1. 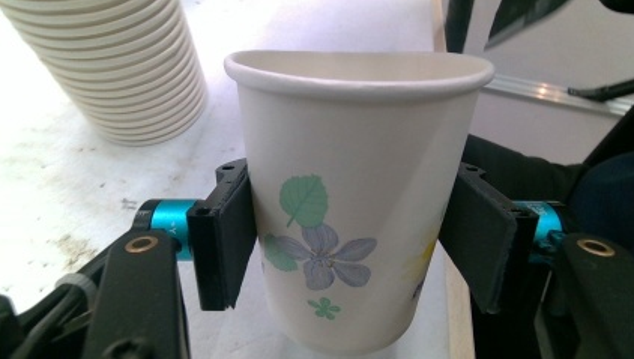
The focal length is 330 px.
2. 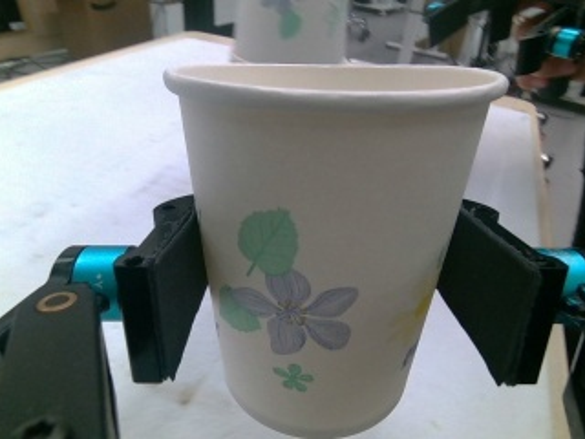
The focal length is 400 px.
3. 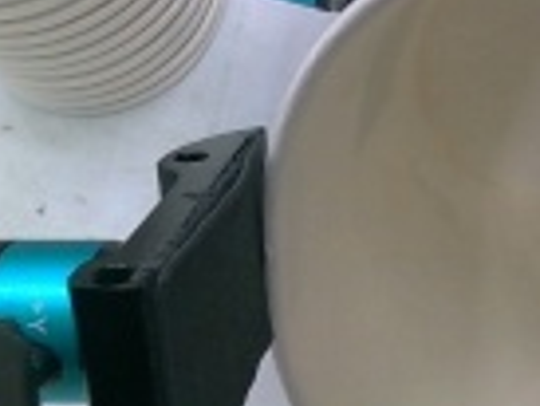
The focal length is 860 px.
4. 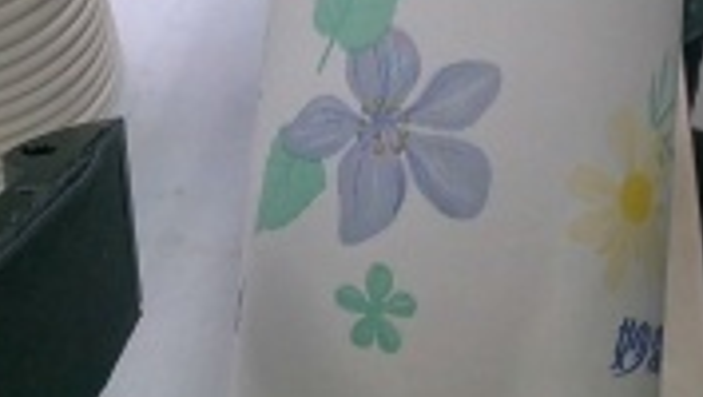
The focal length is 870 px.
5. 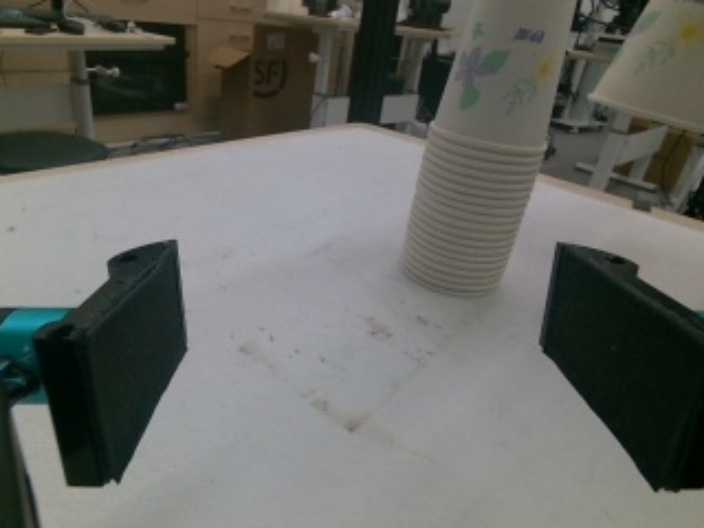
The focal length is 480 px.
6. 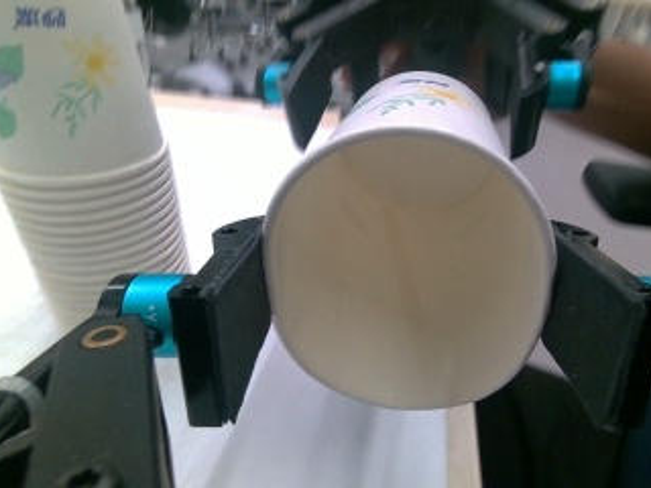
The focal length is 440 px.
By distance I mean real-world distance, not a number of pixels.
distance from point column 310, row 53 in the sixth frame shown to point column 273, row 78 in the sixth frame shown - 1.6 cm.
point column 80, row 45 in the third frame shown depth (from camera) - 21.4 cm.
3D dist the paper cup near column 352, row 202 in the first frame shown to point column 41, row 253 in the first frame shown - 16.6 cm.
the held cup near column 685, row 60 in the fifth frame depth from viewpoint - 26.7 cm.
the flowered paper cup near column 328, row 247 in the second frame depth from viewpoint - 7.2 cm.
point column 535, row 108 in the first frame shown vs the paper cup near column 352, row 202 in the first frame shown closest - The paper cup near column 352, row 202 in the first frame shown.
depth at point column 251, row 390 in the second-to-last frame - 21.8 cm.
